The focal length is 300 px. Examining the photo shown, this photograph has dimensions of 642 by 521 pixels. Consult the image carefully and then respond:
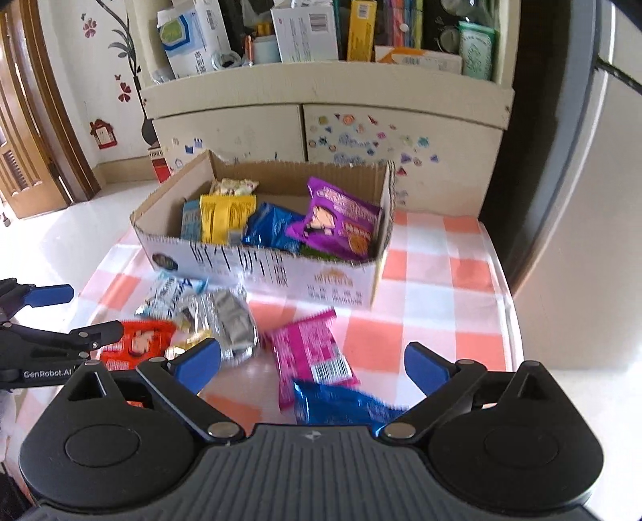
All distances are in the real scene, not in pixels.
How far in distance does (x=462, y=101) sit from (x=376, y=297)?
258 mm

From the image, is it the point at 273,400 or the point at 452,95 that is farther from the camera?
the point at 452,95

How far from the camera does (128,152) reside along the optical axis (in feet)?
3.422

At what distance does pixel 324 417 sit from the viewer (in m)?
0.182

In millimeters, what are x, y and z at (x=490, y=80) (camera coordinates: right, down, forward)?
(231, -253, 276)

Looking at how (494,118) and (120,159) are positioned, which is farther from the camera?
(120,159)

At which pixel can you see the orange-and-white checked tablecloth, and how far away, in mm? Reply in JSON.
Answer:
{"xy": [433, 305], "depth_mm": 298}

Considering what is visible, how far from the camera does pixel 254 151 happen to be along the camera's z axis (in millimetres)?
410

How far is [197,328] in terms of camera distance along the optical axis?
0.265m

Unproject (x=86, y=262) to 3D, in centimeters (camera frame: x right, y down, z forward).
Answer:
(-79.2, -4.3, 82.5)

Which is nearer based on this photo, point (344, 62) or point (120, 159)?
point (344, 62)

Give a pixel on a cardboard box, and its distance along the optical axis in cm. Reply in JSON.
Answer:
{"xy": [273, 273], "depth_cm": 28.8}

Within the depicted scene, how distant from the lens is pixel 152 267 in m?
0.346

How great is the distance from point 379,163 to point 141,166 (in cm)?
113.6

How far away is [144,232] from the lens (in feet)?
0.988

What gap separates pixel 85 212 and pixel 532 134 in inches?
61.04

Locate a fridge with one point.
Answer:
(582, 200)

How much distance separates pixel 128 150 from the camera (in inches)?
40.80

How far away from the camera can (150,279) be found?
35.0 cm

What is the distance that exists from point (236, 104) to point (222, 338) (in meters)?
0.311
